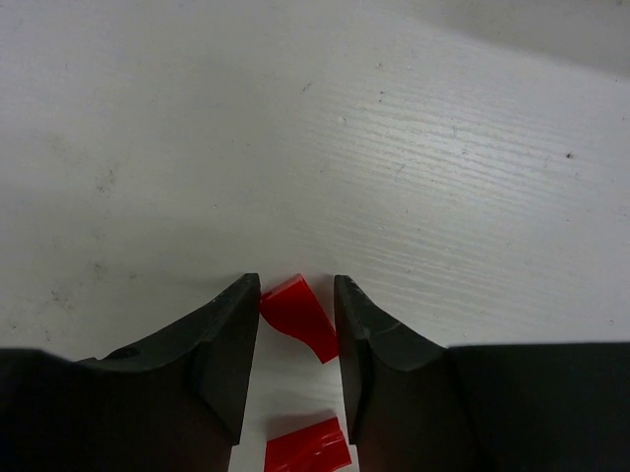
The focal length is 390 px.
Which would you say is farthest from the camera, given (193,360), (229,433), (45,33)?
(45,33)

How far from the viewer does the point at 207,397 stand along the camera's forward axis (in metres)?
0.074

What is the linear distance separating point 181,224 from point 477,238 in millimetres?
118

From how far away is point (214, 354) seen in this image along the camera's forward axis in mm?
79

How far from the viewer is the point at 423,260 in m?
0.156

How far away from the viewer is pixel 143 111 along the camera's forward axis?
0.473ft

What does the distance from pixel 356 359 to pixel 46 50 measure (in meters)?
0.156

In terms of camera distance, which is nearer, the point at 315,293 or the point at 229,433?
the point at 229,433

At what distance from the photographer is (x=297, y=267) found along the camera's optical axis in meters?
0.153

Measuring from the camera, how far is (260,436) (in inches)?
6.19

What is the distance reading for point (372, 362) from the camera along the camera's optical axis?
0.070 m

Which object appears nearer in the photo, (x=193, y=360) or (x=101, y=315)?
(x=193, y=360)

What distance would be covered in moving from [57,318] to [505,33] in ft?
0.683

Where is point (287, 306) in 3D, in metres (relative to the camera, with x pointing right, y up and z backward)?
(-0.011, -0.025, -0.149)

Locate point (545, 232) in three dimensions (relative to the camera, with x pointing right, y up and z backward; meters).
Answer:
(0.095, 0.004, -0.158)

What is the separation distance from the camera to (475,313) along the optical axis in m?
0.159

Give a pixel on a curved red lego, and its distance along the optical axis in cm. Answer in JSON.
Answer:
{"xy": [298, 315], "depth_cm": 15.0}

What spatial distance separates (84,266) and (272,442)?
0.335ft
